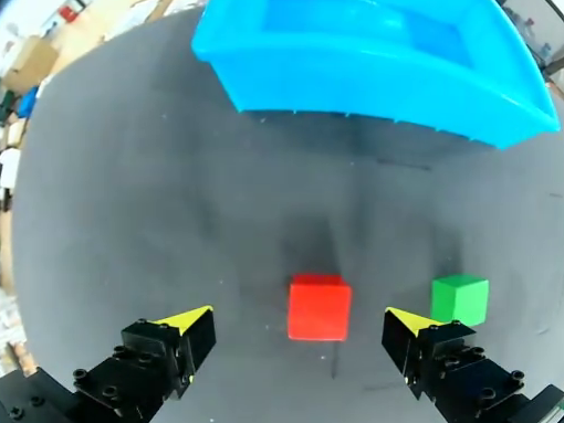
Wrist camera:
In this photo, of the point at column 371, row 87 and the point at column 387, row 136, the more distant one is the point at column 387, row 136.
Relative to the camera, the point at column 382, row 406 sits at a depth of 12.2 cm.
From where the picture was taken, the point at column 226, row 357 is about 13.4 cm away.
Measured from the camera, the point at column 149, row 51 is 16.4 cm away.
